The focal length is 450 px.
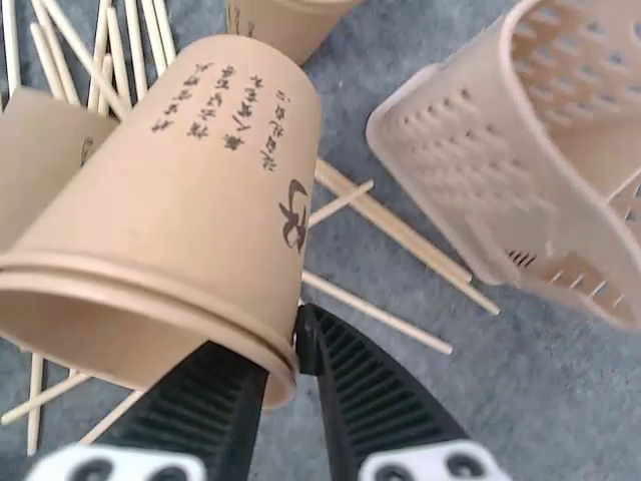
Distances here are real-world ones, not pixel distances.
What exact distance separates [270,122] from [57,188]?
0.410ft

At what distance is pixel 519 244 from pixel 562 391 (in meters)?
0.171

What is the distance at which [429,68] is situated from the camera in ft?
0.930

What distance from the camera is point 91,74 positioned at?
24.5 centimetres

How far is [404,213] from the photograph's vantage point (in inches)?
11.50

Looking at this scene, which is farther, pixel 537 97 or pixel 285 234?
pixel 537 97

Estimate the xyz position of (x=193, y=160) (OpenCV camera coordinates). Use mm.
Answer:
(-30, -18, 99)

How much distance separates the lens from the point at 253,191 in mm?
104

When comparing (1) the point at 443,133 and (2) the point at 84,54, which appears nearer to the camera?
(1) the point at 443,133

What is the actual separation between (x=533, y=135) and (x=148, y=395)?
12.6cm

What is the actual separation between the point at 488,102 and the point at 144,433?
0.135 metres

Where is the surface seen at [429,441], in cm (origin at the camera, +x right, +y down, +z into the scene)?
(1.8, 3.6, 8.0)

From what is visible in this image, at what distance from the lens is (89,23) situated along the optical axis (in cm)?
25.1

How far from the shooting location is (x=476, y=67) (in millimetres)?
148

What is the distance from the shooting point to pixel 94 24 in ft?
0.824

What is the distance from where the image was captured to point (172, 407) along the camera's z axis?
0.280 ft

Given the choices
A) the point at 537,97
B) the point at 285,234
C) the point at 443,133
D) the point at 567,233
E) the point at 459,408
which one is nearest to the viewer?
the point at 285,234

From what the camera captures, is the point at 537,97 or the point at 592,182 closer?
the point at 592,182

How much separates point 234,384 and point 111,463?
0.096 ft

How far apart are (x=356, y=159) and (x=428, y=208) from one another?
0.056m

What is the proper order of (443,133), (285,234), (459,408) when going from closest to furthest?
(285,234), (443,133), (459,408)

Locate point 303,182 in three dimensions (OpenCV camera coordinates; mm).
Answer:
(-7, -16, 126)

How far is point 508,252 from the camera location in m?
0.238
